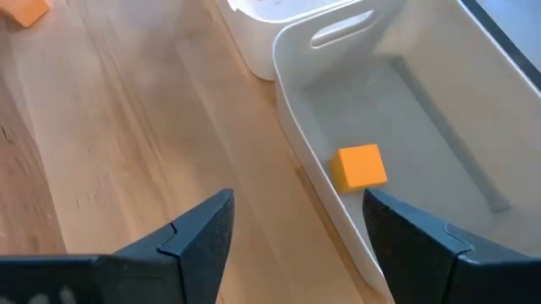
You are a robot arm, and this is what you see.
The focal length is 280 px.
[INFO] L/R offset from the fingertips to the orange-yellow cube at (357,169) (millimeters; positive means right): 49
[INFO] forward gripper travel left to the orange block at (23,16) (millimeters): 182
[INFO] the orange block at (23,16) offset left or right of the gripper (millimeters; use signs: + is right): -243
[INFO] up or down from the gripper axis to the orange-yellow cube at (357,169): down
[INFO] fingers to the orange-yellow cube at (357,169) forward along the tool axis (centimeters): 8.8
